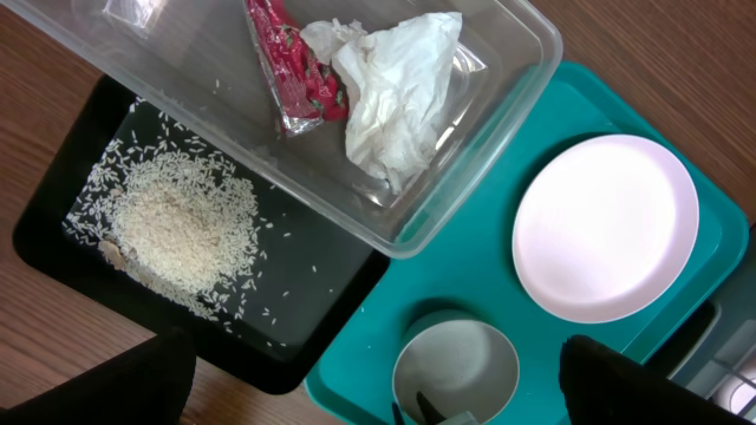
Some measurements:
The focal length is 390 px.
**Question:** Relative to my fingertips, how far to the side is the black tray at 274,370? Measure in inches.
**Answer:** Roughly 4 inches to the left for the black tray.

**Question:** Quick one: fingertip distance to the plate at 607,213? Measure in inches.
**Answer:** I'd put it at 14 inches.

**Question:** How much more must the gripper move forward for its fingers to be level with the black tray? Measure in inches.
**Answer:** Around 8 inches forward.

